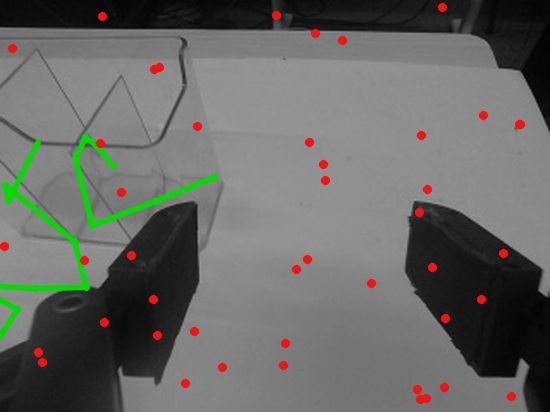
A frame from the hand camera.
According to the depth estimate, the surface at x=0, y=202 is 214mm from the camera.
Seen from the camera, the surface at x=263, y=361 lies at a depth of 181mm.
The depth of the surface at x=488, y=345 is 72mm.
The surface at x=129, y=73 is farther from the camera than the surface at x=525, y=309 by 128mm.
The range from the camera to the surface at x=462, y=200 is 233mm.
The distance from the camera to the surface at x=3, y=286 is 215mm.
